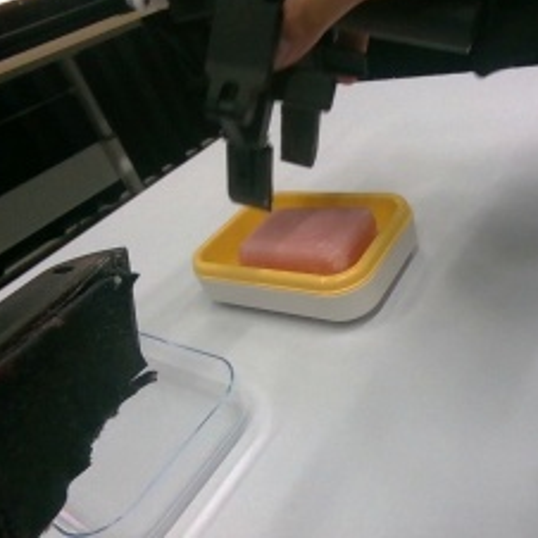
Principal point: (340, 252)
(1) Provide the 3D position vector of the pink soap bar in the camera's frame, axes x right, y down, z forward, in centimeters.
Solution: [-1.8, -0.7, 30.2]
